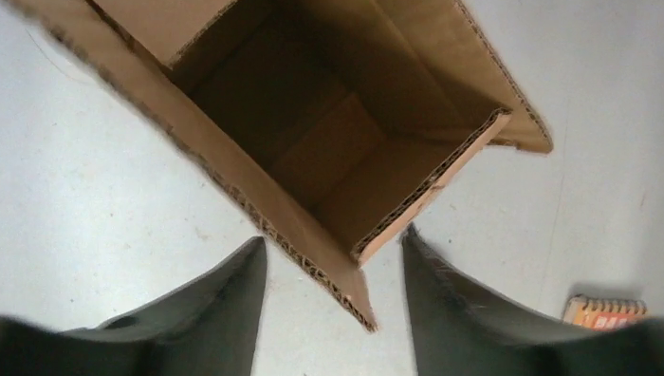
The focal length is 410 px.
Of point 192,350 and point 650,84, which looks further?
point 650,84

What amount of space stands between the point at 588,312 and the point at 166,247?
42.4cm

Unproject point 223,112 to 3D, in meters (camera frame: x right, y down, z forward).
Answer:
(-0.075, -0.052, 0.287)

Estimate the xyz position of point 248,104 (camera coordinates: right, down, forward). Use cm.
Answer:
(-5.9, -5.8, 29.0)

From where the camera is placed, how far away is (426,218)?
356 mm

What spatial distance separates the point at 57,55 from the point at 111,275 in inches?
5.94

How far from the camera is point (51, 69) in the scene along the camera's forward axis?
0.261 meters

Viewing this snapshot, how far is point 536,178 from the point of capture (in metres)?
0.381

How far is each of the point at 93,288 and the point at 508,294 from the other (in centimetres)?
36.5

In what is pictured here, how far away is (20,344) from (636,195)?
1.709 feet

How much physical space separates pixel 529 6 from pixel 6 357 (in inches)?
15.87

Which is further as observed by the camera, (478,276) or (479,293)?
(478,276)

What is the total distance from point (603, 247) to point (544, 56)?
0.216 meters

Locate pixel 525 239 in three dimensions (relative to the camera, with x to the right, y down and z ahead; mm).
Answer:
(190, 51, 392)

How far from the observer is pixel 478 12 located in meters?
0.332

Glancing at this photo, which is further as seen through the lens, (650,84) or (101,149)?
(650,84)

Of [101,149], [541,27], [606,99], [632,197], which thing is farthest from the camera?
[632,197]

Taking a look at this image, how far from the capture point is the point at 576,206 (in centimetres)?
40.1

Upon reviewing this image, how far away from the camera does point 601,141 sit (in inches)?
15.53

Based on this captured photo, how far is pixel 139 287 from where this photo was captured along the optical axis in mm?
301

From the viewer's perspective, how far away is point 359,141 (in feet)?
1.023

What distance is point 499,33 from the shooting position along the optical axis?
13.43 inches

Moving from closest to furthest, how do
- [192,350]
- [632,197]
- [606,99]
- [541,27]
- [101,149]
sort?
[192,350] < [101,149] < [541,27] < [606,99] < [632,197]
